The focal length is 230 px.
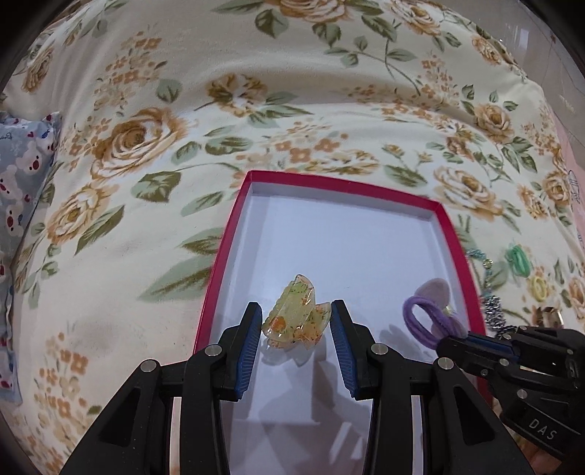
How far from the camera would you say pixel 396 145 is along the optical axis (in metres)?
0.308

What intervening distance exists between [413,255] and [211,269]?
18.3 cm

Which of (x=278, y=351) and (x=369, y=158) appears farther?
(x=369, y=158)

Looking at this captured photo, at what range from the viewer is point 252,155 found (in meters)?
0.279

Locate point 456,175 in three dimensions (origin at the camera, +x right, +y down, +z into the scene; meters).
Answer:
(0.259, -0.120, 0.281)

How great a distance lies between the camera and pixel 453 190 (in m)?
0.261

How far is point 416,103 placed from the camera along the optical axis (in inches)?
14.56

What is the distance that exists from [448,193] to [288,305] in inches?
10.97

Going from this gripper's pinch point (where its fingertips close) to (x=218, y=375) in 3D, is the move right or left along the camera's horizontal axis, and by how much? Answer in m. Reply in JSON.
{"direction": "left", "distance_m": 0.028}

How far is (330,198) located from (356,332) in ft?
0.515

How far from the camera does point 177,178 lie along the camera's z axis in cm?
25.4

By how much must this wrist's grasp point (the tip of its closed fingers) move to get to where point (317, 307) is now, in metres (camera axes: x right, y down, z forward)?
(0.013, 0.000, 0.001)

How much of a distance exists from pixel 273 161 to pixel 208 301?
0.206 metres

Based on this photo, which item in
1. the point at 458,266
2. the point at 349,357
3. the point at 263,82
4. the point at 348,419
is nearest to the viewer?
the point at 349,357

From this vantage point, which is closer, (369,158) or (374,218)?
(374,218)

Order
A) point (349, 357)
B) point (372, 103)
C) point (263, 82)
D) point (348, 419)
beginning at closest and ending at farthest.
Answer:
point (349, 357), point (348, 419), point (263, 82), point (372, 103)

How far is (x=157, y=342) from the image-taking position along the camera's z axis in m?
0.137

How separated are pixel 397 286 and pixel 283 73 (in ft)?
1.208

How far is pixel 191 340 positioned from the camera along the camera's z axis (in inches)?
5.50

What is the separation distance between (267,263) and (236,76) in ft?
1.050

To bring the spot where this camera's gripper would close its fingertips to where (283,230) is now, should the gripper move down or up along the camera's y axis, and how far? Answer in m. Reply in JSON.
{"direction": "up", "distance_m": 0.052}

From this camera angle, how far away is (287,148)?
0.287m

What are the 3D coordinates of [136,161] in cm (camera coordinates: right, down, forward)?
(-24.6, -13.7, 26.3)

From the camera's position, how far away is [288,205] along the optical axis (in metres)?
0.216

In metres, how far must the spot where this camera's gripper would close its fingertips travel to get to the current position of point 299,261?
0.060

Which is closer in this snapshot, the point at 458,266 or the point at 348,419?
the point at 348,419

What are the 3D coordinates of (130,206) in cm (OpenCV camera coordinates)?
(-21.2, -5.6, 22.7)
